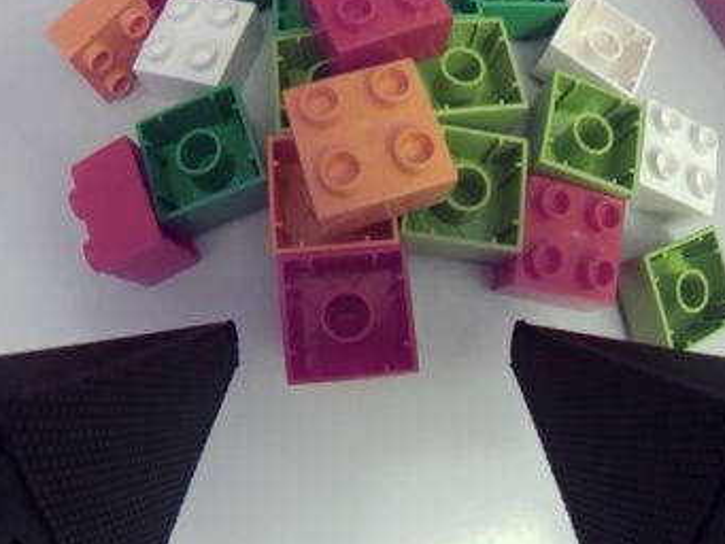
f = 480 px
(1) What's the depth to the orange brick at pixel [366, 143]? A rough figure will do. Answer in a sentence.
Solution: The depth is 100 mm.
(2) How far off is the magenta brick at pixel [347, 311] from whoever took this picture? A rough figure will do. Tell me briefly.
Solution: Around 120 mm.
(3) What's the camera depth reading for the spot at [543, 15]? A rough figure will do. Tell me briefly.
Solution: Somewhere near 133 mm.
